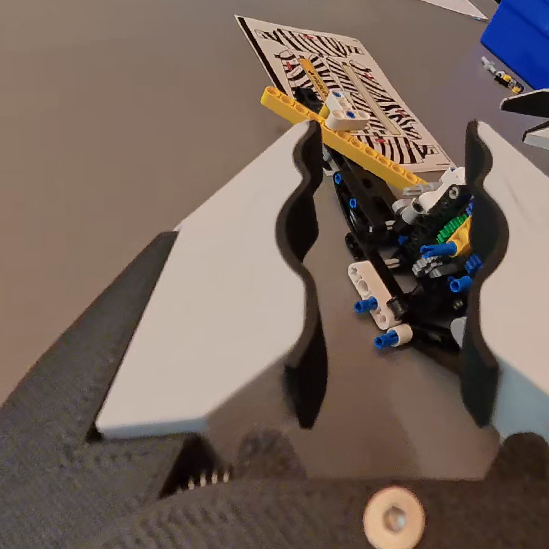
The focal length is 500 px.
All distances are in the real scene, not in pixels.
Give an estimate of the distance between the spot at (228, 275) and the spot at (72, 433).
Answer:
about 2.9 cm
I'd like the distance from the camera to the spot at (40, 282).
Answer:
about 18.1 cm
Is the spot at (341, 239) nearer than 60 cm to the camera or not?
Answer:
yes
